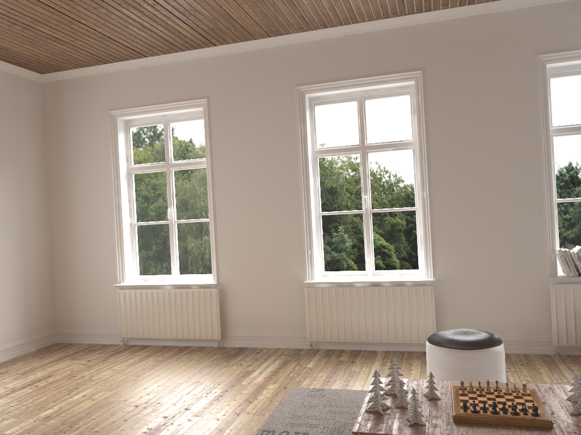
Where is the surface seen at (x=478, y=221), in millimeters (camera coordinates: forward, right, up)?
(4515, 1688, -33)

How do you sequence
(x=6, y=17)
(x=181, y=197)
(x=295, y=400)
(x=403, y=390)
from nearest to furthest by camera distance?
1. (x=403, y=390)
2. (x=295, y=400)
3. (x=6, y=17)
4. (x=181, y=197)

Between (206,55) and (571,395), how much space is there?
437 cm

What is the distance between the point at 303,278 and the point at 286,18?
2441 millimetres

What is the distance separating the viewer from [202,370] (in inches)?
175

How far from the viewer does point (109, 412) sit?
3.56m

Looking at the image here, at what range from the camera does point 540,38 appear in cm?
435

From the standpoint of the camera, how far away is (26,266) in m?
5.49

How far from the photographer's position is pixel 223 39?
495 cm

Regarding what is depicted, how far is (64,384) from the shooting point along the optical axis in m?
4.25

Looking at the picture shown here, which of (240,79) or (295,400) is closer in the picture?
(295,400)

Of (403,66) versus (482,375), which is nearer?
(482,375)

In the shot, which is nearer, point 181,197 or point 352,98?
point 352,98

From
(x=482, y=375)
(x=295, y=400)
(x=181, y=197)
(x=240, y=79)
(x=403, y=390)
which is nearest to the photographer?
(x=403, y=390)

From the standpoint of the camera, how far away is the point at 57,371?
4630mm

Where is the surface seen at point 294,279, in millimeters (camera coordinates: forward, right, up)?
(5013, 37, -619)

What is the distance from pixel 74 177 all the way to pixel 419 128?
3.83 meters

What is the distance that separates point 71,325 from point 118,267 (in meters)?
0.93

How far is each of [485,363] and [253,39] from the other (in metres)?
3.61

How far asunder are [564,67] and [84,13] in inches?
164

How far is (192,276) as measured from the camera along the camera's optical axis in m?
5.54

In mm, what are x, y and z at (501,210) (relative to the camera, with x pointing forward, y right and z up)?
(4460, 1868, 58)

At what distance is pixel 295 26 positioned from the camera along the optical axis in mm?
4748
